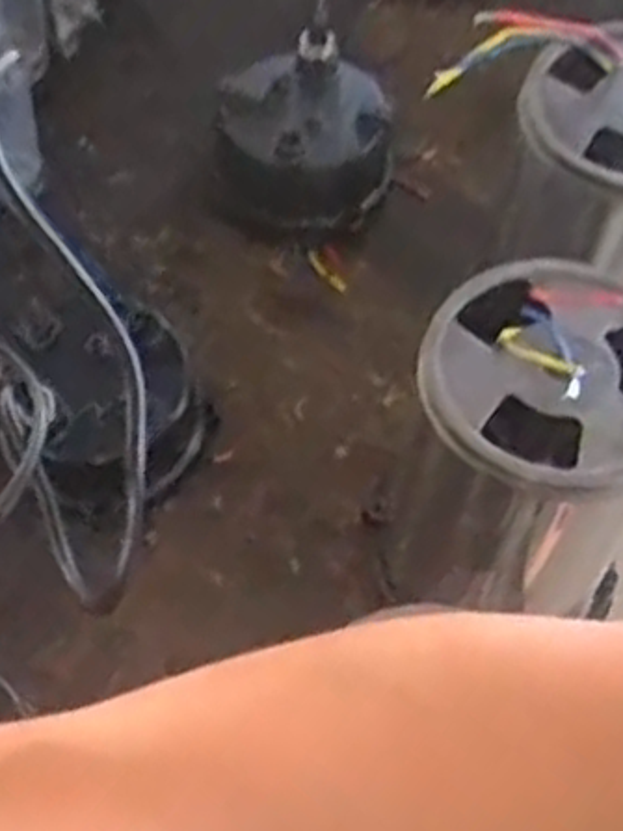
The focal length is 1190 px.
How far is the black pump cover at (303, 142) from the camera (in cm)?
81.1
